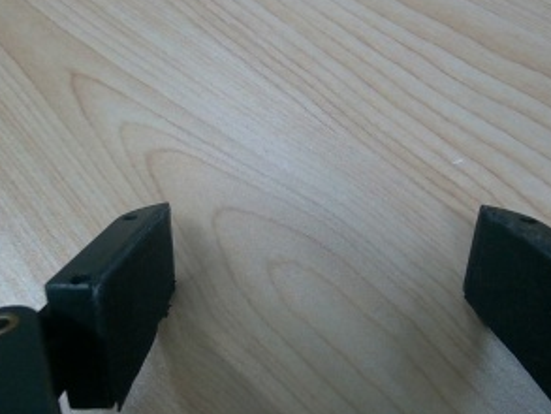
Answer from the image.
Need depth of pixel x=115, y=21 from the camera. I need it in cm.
15.6
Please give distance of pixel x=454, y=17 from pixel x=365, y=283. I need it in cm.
11.3
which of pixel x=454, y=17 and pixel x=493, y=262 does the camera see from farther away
pixel x=454, y=17
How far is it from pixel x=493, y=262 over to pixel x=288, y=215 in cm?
5.4
